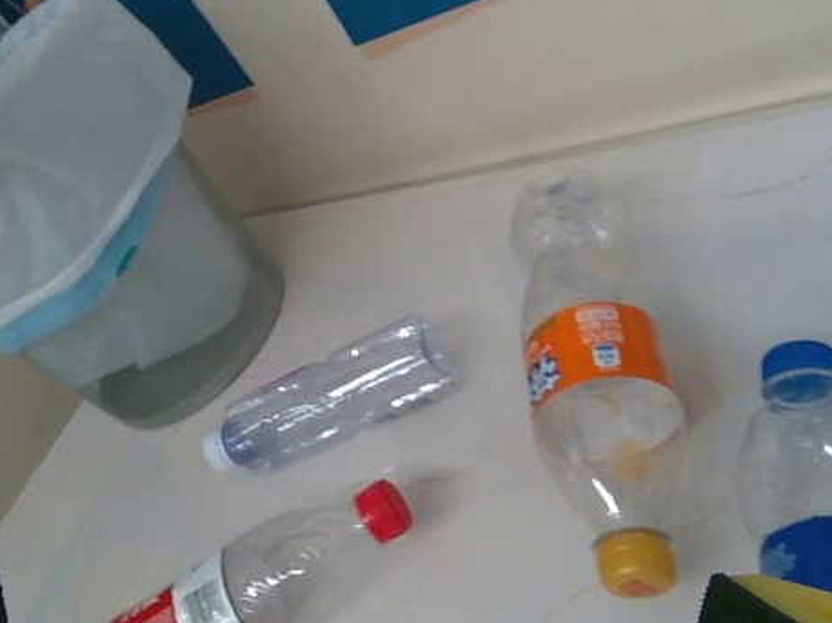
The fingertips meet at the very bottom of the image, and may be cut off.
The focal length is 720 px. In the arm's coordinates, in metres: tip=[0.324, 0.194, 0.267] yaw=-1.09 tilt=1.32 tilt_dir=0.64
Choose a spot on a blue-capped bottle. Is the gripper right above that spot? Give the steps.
Blue-capped bottle: pixel (820, 504)
Spot straight below the gripper: below the picture
Gap right in the picture ≈ 0.076 m
Gap up in the picture ≈ 0.099 m
Picture right, in the arm's axes = (cos(yaw), sin(yaw)) = (cos(-1.09), sin(-1.09)) = (0.462, -0.887)
Picture up, in the arm's axes = (-sin(yaw), cos(yaw)) = (0.887, 0.462)
Move = gap right * picture right + gap up * picture up = 0.076 * (0.462, -0.887) + 0.099 * (0.887, 0.462) = (0.123, -0.022) m
Target = tip + move = (0.324, 0.194) + (0.123, -0.022) = (0.447, 0.172) m
Length of the move = sqrt(0.123^2 + (-0.022)^2) = 0.125 m
Lined up (within 0.02 m)? 0.125 >= 0.02, so no
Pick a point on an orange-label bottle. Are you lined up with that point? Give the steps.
Orange-label bottle: pixel (596, 340)
Spot straight below the gripper: below the picture
Gap right in the picture ≈ 0.025 m
Gap up in the picture ≈ 0.204 m
Picture right, in the arm's axes = (cos(yaw), sin(yaw)) = (cos(-1.09), sin(-1.09)) = (0.462, -0.887)
Picture up, in the arm's axes = (-sin(yaw), cos(yaw)) = (0.887, 0.462)
Move = gap right * picture right + gap up * picture up = 0.025 * (0.462, -0.887) + 0.204 * (0.887, 0.462) = (0.192, 0.072) m
Target = tip + move = (0.324, 0.194) + (0.192, 0.072) = (0.516, 0.266) m
Length of the move = sqrt(0.192^2 + 0.072^2) = 0.205 m
Lined up (within 0.02 m)? 0.205 >= 0.02, so no
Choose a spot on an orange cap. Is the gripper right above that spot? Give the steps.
Orange cap: pixel (633, 558)
Spot straight below the gripper: below the picture
Gap right in the picture ≈ 0.008 m
Gap up in the picture ≈ 0.105 m
Picture right, in the arm's axes = (cos(yaw), sin(yaw)) = (cos(-1.09), sin(-1.09)) = (0.462, -0.887)
Picture up, in the arm's axes = (-sin(yaw), cos(yaw)) = (0.887, 0.462)
Move = gap right * picture right + gap up * picture up = 0.008 * (0.462, -0.887) + 0.105 * (0.887, 0.462) = (0.097, 0.041) m
Target = tip + move = (0.324, 0.194) + (0.097, 0.041) = (0.421, 0.235) m
Length of the move = sqrt(0.097^2 + 0.041^2) = 0.105 m
Lined up (within 0.02 m)? 0.105 >= 0.02, so no
